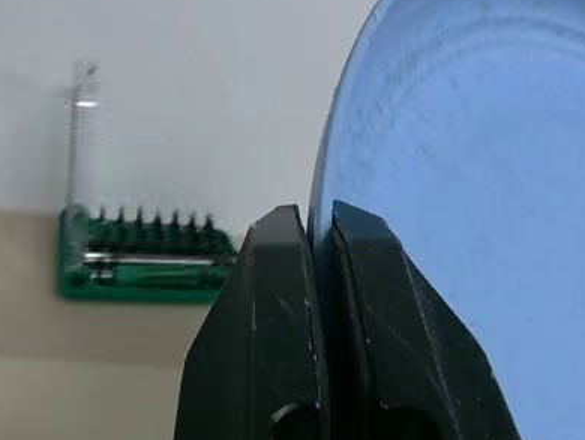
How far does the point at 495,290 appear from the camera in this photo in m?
0.136

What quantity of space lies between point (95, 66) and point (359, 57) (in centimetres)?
41.5

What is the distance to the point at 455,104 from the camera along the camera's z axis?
0.478 ft

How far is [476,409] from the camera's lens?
0.064m

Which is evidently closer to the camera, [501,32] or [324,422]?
[324,422]

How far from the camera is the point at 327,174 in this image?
0.093m

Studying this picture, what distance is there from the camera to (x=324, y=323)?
0.082m

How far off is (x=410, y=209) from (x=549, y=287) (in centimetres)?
4.2

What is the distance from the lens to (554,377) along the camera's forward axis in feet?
0.450

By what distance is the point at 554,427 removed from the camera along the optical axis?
5.27 inches

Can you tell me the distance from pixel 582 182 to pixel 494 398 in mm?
115

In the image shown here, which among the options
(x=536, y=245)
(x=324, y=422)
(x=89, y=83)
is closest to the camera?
(x=324, y=422)

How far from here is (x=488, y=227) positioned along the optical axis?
5.54 inches

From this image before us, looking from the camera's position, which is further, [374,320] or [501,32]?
[501,32]

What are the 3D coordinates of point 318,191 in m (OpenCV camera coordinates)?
(0.004, -0.005, 0.092)

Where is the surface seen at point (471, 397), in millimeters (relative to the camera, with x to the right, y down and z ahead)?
(19, 18, 65)

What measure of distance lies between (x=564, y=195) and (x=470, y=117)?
0.110ft

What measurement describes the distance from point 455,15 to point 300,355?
112 mm

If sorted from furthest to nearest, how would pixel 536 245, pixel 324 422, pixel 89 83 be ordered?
pixel 89 83, pixel 536 245, pixel 324 422

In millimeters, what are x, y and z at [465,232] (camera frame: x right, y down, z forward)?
(39, 2, 137)

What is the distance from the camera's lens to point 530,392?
132 mm

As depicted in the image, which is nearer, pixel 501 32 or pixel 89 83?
pixel 501 32

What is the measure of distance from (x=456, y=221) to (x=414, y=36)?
0.145ft
